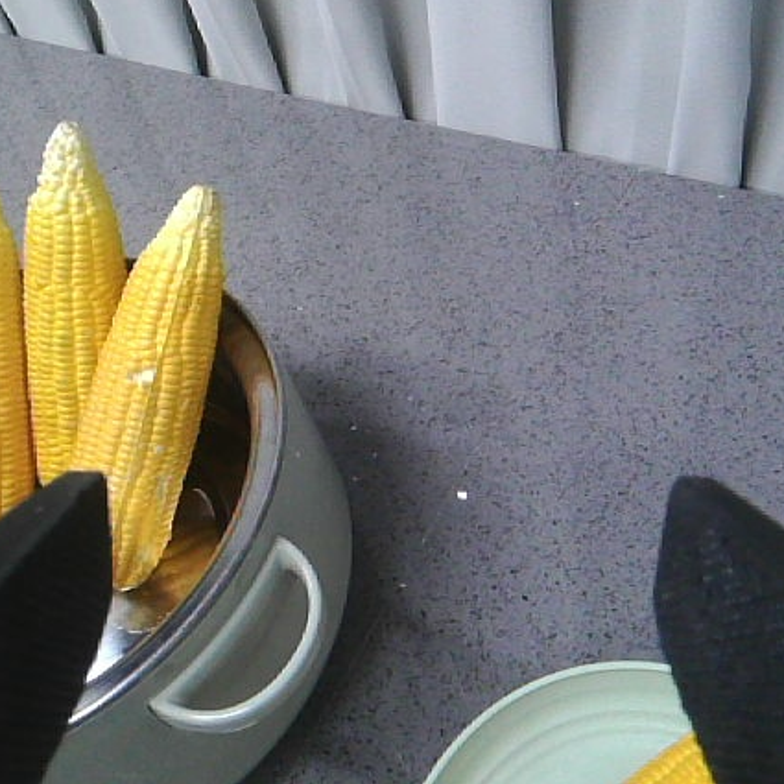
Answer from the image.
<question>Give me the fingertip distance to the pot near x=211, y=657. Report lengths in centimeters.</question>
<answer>Roughly 22.5 centimetres.</answer>
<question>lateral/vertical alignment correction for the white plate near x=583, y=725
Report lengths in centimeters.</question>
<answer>8.1 centimetres right, then 22.5 centimetres down.</answer>
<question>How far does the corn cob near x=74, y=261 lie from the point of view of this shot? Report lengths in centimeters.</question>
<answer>Roughly 39.2 centimetres.</answer>
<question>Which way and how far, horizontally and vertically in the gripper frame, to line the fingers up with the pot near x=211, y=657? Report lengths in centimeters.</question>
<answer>6.2 centimetres left, then 15.4 centimetres down.</answer>
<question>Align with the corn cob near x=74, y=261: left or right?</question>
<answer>Left.</answer>
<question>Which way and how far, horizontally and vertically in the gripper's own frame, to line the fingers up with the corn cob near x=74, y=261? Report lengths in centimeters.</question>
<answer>13.4 centimetres left, then 4.8 centimetres down.</answer>
